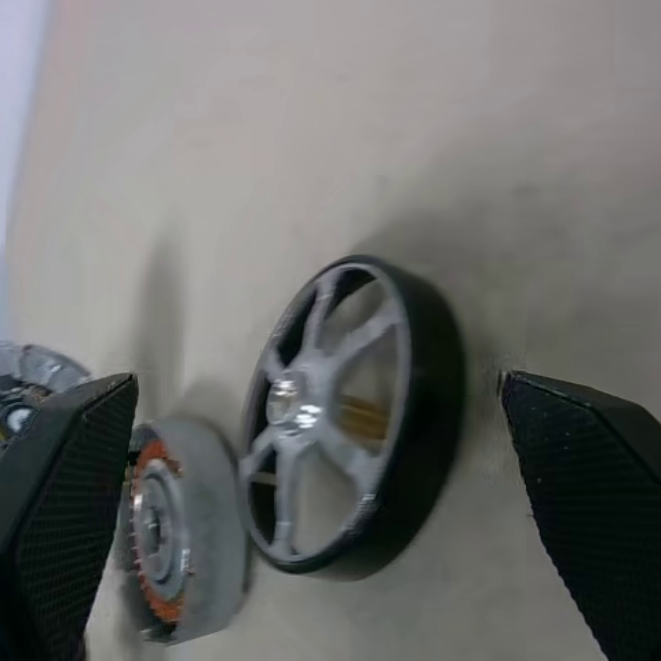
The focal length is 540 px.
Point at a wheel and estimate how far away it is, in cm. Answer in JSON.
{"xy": [401, 430], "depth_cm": 10.5}
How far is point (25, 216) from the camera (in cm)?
69.4
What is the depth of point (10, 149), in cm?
67.6
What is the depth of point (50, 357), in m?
0.24
